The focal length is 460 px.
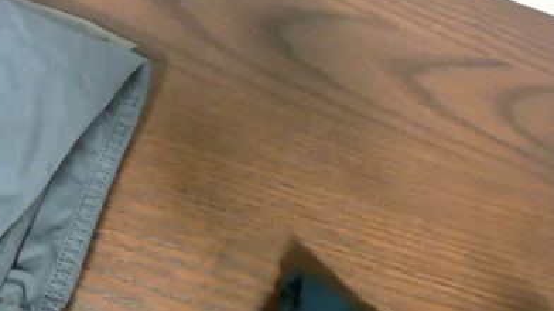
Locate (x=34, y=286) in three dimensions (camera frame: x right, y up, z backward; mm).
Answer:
(-134, -72, -242)

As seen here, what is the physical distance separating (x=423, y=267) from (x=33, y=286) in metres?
0.259

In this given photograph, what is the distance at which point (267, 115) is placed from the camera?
1.112 feet

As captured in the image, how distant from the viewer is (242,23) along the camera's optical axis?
0.355m

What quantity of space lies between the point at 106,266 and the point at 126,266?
1.2 centimetres

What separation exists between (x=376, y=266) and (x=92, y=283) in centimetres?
19.3

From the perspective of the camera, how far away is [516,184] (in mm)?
374

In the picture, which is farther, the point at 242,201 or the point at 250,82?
the point at 250,82

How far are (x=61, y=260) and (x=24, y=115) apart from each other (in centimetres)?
8.3

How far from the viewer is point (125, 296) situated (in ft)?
0.918

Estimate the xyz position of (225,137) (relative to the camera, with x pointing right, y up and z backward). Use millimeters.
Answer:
(-37, 12, -326)

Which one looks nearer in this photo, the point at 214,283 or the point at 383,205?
the point at 214,283

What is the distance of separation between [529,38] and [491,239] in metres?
0.186

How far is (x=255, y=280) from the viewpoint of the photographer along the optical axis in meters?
0.303

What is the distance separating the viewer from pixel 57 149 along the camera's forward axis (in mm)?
234

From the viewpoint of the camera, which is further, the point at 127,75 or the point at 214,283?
the point at 214,283

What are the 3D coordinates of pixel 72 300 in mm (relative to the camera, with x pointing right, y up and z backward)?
(-127, -90, -271)

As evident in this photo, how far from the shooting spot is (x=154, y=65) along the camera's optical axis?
1.078 ft

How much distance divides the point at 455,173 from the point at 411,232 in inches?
2.46

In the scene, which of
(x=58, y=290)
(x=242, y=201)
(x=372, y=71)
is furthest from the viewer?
(x=372, y=71)

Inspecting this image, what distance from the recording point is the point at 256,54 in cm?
35.1

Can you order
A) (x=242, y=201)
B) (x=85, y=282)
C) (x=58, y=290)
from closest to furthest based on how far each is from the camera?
(x=58, y=290) < (x=85, y=282) < (x=242, y=201)

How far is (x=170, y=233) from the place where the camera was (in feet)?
0.977
